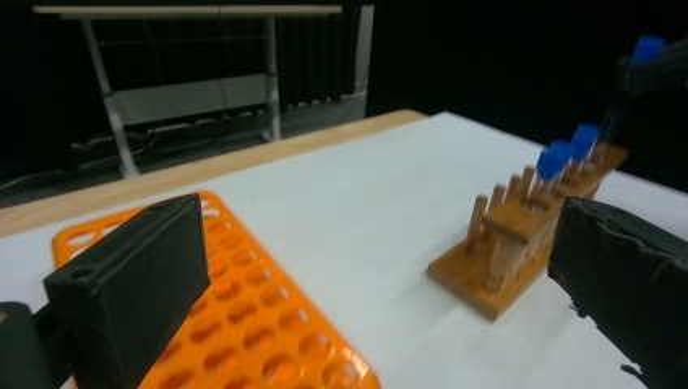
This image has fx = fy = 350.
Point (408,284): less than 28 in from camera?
Yes.
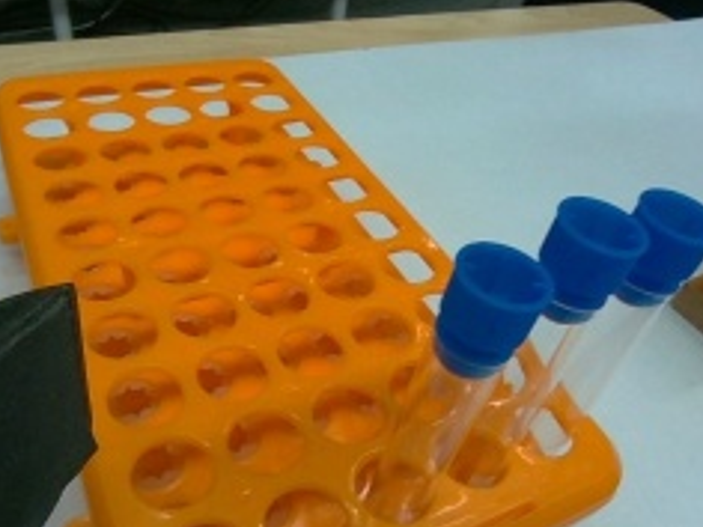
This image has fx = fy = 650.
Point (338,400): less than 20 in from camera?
Yes.
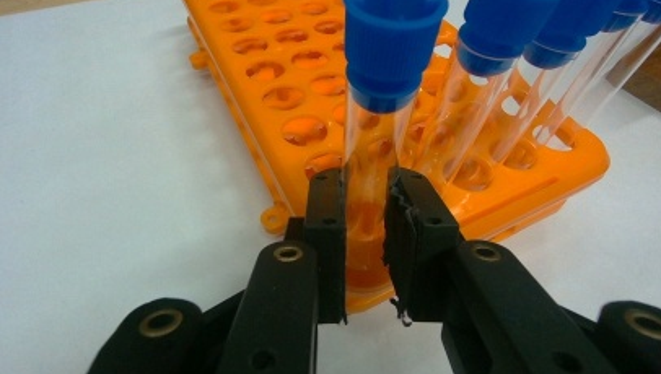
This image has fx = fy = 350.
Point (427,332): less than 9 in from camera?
Yes.
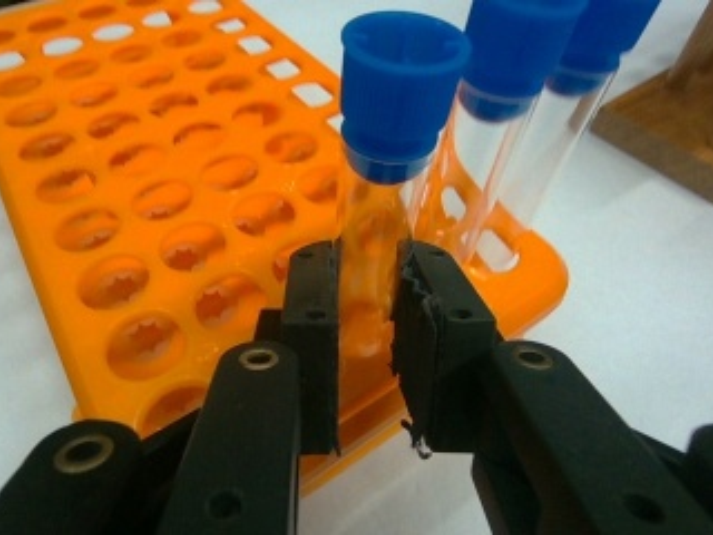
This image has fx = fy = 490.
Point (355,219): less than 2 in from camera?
No.
